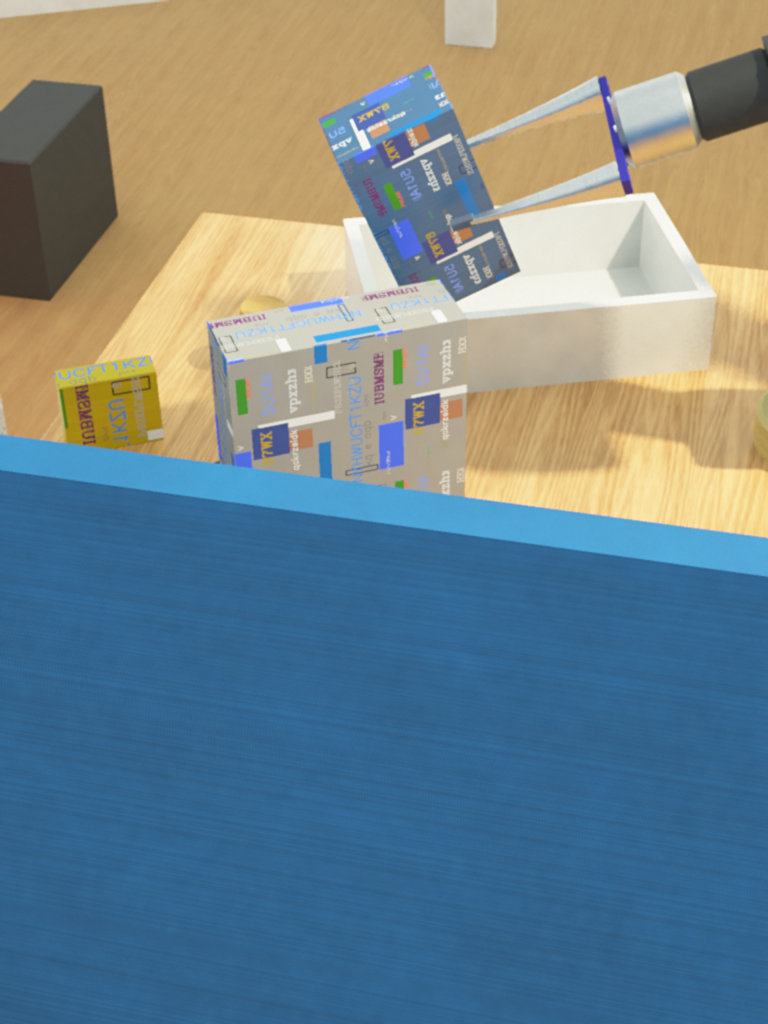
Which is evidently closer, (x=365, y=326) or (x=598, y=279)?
(x=365, y=326)

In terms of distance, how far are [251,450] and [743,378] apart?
0.528 metres

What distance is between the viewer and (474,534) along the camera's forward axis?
1.817 ft

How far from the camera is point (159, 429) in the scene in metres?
1.450

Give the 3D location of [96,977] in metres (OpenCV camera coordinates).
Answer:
(-0.126, 0.204, 0.751)

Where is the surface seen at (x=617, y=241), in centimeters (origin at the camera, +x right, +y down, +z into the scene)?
(22.6, -26.1, 165.7)

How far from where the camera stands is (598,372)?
4.975 ft

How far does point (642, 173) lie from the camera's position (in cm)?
365.5

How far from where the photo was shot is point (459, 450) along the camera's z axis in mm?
1258

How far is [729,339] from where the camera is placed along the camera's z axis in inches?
61.91

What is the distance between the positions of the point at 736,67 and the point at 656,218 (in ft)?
1.373

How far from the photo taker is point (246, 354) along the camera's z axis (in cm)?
115.7

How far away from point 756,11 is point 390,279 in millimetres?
3083

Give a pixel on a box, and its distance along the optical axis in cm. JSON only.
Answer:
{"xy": [347, 389], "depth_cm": 119.4}

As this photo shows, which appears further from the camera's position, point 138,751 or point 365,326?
point 365,326

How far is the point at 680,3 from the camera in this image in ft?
14.550

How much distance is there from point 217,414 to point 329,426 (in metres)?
0.085

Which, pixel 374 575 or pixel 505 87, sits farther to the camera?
pixel 505 87
